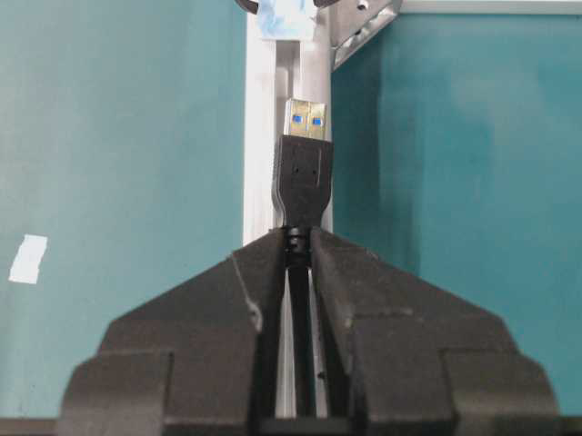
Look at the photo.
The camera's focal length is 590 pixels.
the depth at the spot at pixel (20, 89)?
[A] 158 millimetres
[B] 229 millimetres
[C] 482 millimetres
[D] 332 millimetres

B

Work out how far the spot at pixel (518, 197) is from the camera's viewpoint.
[A] 220 millimetres
[B] 136 millimetres

A

How far does the spot at pixel (416, 230) lie from the point of view of this shot?
[A] 418 millimetres
[B] 113 millimetres
[C] 217 millimetres

C

What is the distance between the camera and the spot at pixel (349, 82)?
[A] 155 millimetres
[B] 231 millimetres
[C] 105 millimetres

B

need distance the spot at pixel (366, 246) to the spot at pixel (20, 89)
[A] 28 millimetres
[B] 146 millimetres
[C] 84 millimetres
[D] 48 millimetres

B

Depth reading at the spot at pixel (366, 246)?
[A] 451 millimetres
[B] 216 millimetres

B

need distance the spot at pixel (416, 230) to the spot at pixel (231, 365)
[A] 156 millimetres
[B] 292 millimetres

A

Which one is closer up, the spot at pixel (231, 365) or the spot at pixel (223, 203)?
[A] the spot at pixel (223, 203)
[B] the spot at pixel (231, 365)

B

